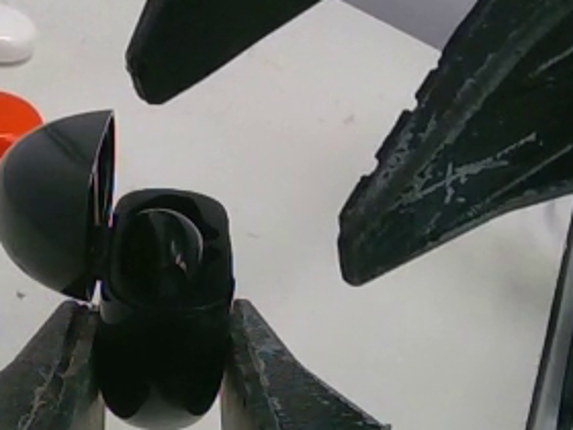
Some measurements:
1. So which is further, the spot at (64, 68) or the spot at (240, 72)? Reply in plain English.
The spot at (240, 72), it's more distant.
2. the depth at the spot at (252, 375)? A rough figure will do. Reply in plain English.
Depth: 10 cm.
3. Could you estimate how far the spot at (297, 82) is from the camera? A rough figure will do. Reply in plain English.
Its depth is about 61 cm.
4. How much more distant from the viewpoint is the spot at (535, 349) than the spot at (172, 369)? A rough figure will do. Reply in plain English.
Estimated 36 cm.
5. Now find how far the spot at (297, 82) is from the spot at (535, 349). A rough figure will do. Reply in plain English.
Close to 26 cm.
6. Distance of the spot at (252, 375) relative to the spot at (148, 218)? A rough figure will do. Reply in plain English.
It's about 3 cm.
